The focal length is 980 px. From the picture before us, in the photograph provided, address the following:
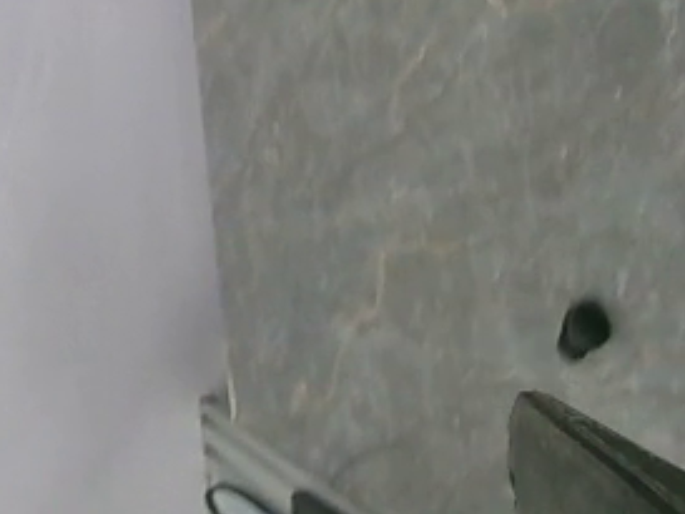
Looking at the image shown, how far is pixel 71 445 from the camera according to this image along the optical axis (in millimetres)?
845

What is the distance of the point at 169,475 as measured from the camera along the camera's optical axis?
89.3 centimetres

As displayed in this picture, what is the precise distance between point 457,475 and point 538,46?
0.753 ft

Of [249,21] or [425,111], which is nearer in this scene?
[425,111]

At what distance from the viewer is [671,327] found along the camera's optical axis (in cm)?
37.8

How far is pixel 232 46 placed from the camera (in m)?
0.718

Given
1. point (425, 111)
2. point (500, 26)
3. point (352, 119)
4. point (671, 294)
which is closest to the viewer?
point (671, 294)

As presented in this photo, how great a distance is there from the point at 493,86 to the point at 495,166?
3.6 centimetres

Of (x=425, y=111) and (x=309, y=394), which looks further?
(x=309, y=394)

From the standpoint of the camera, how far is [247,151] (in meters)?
0.716

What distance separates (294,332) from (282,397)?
0.063m

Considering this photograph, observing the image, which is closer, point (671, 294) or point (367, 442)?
point (671, 294)

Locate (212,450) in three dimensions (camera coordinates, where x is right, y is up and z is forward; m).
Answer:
(-0.119, -0.176, 0.883)

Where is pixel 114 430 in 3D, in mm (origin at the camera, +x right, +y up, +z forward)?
(-205, -155, 862)

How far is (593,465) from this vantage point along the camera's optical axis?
11.6 centimetres

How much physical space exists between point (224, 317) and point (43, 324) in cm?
15.9

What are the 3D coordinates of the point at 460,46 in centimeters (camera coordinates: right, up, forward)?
(5.4, 9.9, 46.9)

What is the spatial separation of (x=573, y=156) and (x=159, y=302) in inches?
20.98

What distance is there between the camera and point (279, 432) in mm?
739

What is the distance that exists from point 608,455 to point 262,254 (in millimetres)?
612

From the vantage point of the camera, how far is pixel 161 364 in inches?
34.53

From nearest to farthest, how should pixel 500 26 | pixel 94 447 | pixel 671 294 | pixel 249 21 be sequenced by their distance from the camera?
1. pixel 671 294
2. pixel 500 26
3. pixel 249 21
4. pixel 94 447

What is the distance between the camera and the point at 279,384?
2.381ft
